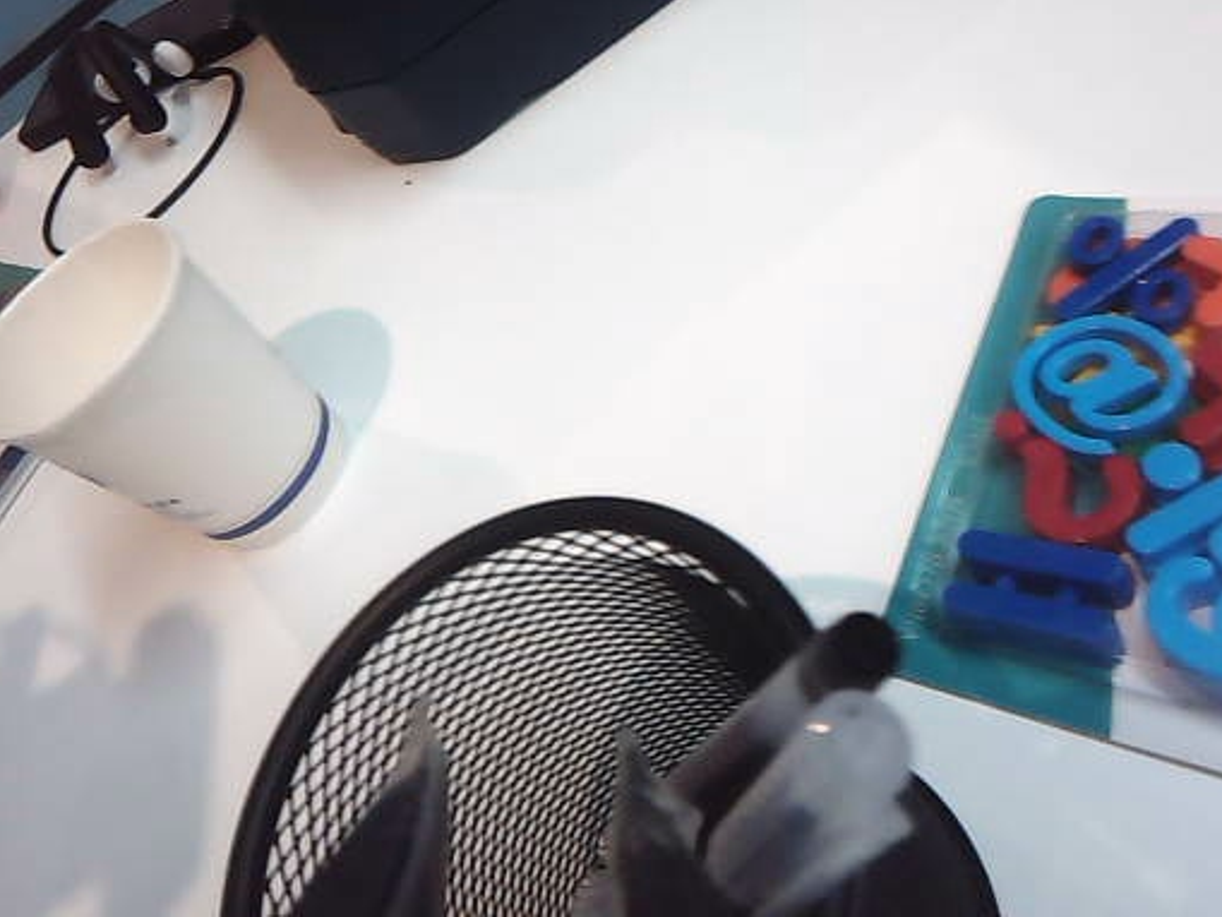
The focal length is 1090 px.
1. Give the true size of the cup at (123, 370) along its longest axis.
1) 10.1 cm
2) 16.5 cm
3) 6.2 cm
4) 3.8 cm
1)
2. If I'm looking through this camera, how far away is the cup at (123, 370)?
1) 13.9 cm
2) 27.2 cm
2)
